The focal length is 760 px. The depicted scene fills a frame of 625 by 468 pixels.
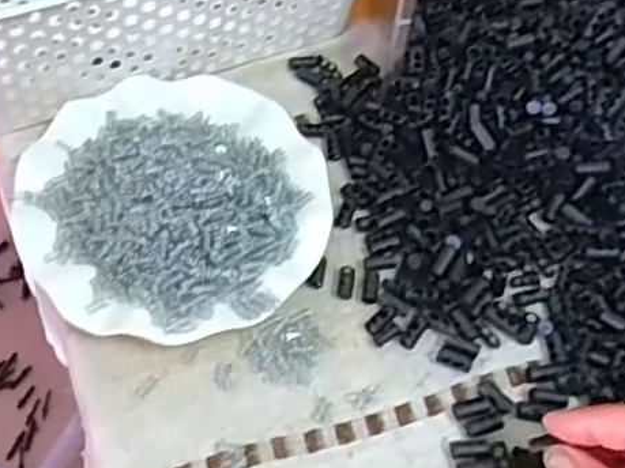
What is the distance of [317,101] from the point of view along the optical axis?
52.7 cm

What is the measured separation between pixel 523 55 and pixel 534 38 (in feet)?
0.04

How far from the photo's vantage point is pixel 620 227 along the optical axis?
1.569 feet

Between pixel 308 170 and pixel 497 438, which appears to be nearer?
pixel 497 438

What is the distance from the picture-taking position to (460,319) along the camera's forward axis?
0.45m

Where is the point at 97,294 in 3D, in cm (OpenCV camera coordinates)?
(-11.9, 3.4, 41.2)

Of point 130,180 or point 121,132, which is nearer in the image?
point 130,180

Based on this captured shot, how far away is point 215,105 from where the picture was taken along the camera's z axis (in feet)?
1.61

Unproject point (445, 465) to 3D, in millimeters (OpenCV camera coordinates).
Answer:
(65, 116, 406)

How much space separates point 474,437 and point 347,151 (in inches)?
7.38

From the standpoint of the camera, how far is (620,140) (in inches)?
19.04

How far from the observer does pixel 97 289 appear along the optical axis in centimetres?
41.4

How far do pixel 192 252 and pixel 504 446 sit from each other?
188 millimetres

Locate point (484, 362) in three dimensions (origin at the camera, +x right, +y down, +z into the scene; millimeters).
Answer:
(92, 70, 441)

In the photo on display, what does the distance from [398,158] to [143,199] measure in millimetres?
163

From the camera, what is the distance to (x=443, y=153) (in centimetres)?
48.7

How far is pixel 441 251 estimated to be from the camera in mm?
458

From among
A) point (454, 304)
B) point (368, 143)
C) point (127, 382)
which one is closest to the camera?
point (127, 382)

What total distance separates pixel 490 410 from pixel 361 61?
9.98 inches

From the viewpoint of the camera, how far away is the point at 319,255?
442mm

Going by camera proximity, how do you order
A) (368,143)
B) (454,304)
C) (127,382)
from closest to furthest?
(127,382)
(454,304)
(368,143)

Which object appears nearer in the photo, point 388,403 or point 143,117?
point 388,403

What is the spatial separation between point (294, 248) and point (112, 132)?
138 millimetres
